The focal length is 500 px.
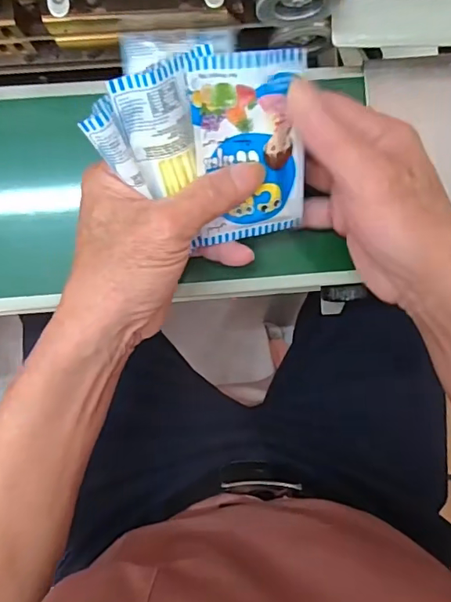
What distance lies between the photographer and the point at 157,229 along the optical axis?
0.833ft

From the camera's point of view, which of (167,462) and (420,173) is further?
(167,462)

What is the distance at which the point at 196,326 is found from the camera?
102.4 cm

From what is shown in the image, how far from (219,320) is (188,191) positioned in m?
0.781

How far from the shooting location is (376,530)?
342mm

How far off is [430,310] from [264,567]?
17.5cm

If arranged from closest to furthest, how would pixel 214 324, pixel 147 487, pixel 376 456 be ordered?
pixel 147 487 < pixel 376 456 < pixel 214 324

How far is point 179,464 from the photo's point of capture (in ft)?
1.471

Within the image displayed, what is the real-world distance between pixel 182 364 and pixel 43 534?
0.267 meters

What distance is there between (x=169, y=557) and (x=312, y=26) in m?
0.341

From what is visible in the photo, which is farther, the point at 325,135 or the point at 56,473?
the point at 56,473

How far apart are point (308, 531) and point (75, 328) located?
0.199 m

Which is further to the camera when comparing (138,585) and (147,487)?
(147,487)

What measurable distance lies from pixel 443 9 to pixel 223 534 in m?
0.364

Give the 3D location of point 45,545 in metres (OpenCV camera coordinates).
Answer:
(-0.105, 0.142, 0.293)

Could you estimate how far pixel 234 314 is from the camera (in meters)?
1.044

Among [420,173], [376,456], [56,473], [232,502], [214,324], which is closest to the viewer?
[420,173]

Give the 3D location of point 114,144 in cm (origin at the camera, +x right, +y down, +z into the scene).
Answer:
(-5.6, -7.9, 25.0)

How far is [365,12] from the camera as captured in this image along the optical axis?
0.305 m

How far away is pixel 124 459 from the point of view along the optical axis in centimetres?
44.8

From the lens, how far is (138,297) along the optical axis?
26.2cm

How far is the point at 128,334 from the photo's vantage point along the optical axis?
277mm

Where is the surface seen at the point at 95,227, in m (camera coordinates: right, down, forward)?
(-0.068, -0.038, 0.260)
